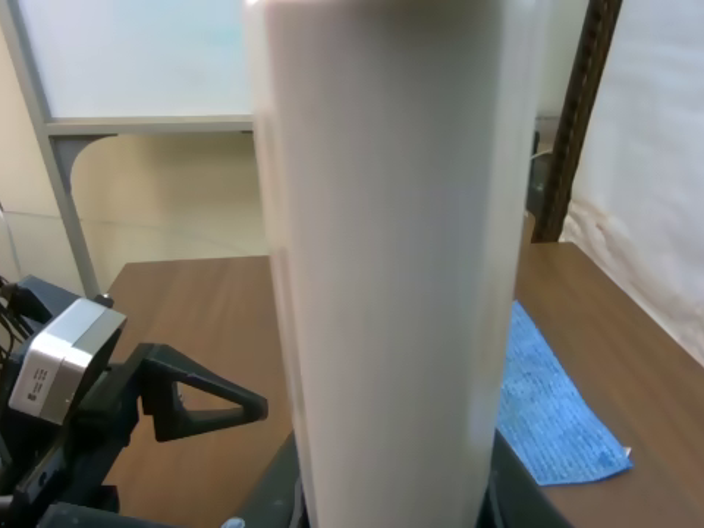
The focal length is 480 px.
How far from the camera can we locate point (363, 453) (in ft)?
0.196

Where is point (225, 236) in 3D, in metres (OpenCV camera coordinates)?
(-0.414, -0.089, 1.627)

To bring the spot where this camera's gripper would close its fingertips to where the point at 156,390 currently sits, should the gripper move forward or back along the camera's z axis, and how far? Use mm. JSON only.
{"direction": "forward", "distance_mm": 210}

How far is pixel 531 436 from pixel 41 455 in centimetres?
42.9

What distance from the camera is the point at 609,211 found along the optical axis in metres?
0.768

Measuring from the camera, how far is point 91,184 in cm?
146.5

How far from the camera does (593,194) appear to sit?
815mm

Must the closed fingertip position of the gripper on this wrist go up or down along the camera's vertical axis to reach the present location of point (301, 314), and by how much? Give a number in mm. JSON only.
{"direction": "up", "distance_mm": 25}

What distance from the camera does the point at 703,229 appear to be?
1.885ft

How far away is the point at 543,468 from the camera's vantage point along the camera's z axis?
1.495ft

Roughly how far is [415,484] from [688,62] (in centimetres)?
74.6

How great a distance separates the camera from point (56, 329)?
0.712 feet

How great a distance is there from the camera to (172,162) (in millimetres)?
1476

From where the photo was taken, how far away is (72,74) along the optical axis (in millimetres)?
1219

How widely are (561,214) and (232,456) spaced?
0.736 meters

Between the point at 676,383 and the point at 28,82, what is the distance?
4.705 ft

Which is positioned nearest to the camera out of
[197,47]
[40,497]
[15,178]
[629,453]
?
[40,497]

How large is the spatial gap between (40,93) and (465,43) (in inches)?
57.14

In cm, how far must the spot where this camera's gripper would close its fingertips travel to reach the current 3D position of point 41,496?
21.7

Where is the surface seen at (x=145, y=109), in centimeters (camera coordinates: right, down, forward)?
(-53.1, -40.1, 129.2)

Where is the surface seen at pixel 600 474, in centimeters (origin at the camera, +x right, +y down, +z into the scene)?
(24.0, 20.4, 44.3)

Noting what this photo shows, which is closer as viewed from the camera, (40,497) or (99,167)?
(40,497)

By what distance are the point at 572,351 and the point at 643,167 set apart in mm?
304

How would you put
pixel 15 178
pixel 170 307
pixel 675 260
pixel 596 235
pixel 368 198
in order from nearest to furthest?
pixel 368 198 → pixel 675 260 → pixel 170 307 → pixel 596 235 → pixel 15 178

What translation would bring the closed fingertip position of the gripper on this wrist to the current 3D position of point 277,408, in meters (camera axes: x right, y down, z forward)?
(-0.090, 0.130, 0.443)

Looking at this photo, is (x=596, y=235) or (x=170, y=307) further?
(x=596, y=235)

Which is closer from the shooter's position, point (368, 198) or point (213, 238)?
point (368, 198)
